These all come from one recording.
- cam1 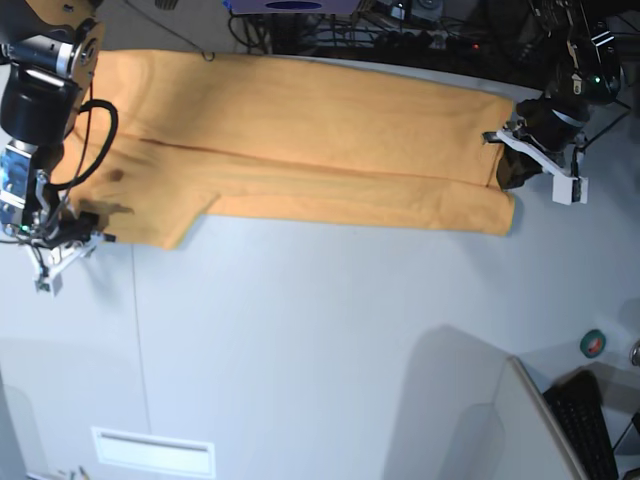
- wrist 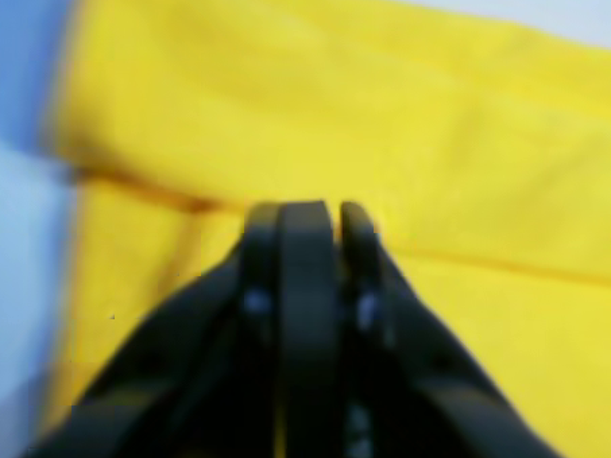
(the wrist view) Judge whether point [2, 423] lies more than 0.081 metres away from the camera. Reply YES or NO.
YES.
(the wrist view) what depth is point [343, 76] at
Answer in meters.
0.225 metres.
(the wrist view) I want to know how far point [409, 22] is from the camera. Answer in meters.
0.233 metres.
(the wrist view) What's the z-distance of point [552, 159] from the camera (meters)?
0.236 metres.
